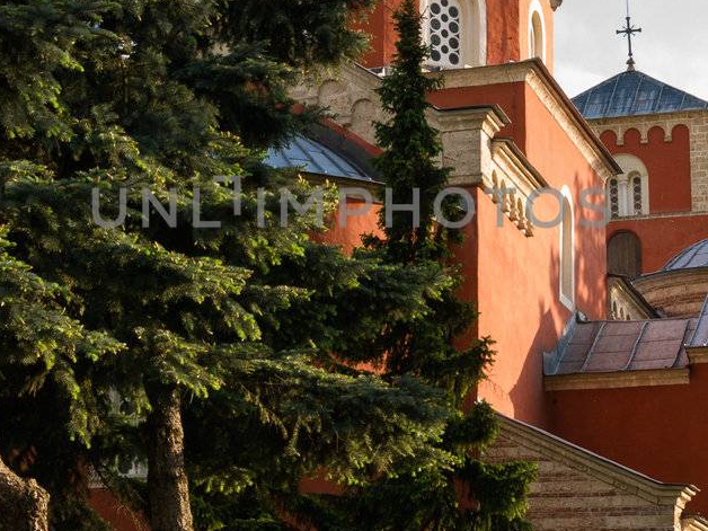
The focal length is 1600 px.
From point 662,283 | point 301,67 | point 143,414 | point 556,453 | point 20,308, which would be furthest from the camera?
point 662,283

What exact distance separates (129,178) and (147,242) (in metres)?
0.42

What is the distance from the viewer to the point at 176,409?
37.7 feet

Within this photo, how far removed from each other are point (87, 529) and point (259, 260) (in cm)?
381

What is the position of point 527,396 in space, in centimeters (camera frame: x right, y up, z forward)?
(245, -185, 2276)

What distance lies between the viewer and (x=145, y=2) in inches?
423

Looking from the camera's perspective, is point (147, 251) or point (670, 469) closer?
point (147, 251)

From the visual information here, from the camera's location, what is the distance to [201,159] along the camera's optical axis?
34.5ft

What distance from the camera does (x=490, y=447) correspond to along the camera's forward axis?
19924 millimetres

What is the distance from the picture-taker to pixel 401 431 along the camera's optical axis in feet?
38.3

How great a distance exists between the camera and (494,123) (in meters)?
21.0

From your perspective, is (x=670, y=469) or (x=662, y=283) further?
(x=662, y=283)

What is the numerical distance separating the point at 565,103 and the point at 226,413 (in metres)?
13.8

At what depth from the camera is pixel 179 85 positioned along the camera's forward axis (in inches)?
447

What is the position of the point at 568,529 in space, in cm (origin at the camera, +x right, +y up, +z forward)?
(268, -328, 2008)

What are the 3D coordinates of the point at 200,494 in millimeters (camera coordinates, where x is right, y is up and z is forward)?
(-1551, -2302, 16207)

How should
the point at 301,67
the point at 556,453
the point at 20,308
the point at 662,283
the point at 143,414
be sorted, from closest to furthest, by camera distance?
1. the point at 20,308
2. the point at 143,414
3. the point at 301,67
4. the point at 556,453
5. the point at 662,283

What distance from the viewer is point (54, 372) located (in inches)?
394

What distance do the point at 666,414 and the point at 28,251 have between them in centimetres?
1527

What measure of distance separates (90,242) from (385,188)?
8.37m

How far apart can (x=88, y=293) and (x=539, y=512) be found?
11.1m

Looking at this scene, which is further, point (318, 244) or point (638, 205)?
point (638, 205)

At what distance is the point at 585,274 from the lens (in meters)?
26.4
